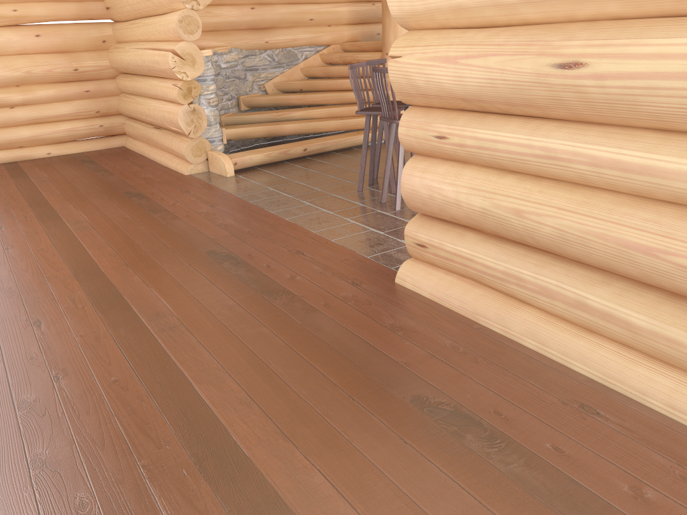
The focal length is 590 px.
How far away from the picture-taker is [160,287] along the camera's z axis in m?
4.27

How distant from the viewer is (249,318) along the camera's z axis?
147 inches

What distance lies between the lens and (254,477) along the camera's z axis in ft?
7.83

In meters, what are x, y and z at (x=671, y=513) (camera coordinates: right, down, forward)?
(1.16, 0.91, 2.10)

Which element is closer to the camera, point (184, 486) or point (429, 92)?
point (184, 486)

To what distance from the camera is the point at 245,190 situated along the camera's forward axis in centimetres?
680

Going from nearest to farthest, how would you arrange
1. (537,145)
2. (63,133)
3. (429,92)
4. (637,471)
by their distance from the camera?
(637,471)
(537,145)
(429,92)
(63,133)

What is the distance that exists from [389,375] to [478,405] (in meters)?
0.48

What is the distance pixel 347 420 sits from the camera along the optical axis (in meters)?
2.70

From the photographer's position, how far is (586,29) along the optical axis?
8.74 ft

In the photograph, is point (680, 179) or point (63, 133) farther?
point (63, 133)

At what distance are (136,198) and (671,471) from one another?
5.88 meters

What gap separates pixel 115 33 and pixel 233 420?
8520 mm

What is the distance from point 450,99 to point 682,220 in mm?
1453

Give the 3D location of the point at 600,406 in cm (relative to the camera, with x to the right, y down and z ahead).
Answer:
(117, 67, 270)

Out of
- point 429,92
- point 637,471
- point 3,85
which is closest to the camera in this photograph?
point 637,471

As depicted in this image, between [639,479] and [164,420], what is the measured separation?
202 centimetres

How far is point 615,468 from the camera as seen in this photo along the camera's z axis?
232cm

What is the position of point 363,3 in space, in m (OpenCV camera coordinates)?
(0.33, -4.18, 9.80)

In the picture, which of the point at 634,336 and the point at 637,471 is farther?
the point at 634,336

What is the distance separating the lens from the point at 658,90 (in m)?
2.36

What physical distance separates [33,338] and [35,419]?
937mm

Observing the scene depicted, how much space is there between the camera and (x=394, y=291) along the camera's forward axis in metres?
3.99
